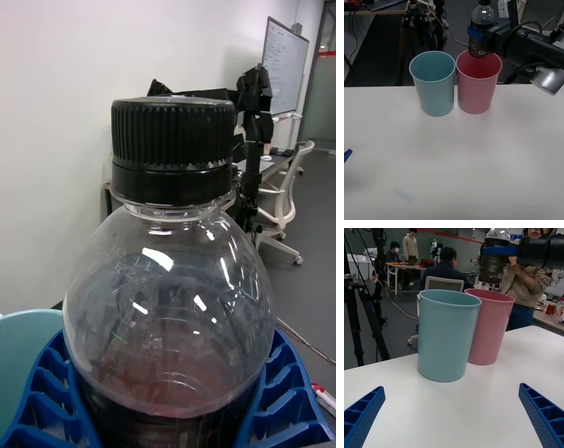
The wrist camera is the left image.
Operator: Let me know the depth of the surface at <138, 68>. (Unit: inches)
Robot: 68.3
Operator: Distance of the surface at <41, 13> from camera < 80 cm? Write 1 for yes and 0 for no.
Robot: 0
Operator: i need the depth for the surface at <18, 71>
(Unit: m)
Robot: 1.201
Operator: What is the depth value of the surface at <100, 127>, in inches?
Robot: 64.5
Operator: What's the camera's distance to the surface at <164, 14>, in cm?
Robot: 178.9
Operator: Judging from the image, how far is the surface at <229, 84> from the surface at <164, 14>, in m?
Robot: 1.167
